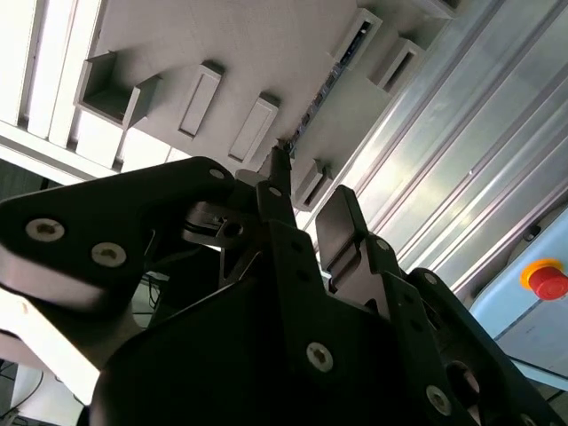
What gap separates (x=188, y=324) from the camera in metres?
0.066

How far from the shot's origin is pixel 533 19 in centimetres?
24.3

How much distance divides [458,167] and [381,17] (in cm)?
14.1

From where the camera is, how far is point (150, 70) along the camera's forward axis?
25.7 centimetres

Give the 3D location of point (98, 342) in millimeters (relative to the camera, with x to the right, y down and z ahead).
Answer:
(-34, 24, 63)

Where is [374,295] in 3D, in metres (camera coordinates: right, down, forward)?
(0.026, 0.024, 0.098)

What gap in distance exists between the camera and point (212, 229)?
10.6cm

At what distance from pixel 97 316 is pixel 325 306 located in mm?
46

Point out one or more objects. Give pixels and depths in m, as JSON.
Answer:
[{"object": "tray", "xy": [196, 36], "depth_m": 0.244}, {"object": "ram", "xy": [321, 89], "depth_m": 0.256}]

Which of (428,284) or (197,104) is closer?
(428,284)

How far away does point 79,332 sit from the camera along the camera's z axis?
0.209 ft

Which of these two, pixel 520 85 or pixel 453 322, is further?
pixel 520 85

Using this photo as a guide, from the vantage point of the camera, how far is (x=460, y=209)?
32.2 centimetres

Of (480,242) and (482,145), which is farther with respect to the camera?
(480,242)

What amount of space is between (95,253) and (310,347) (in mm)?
45

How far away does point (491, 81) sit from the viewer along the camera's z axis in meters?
0.264

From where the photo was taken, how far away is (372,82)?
10.26 inches

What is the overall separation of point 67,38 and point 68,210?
244 millimetres
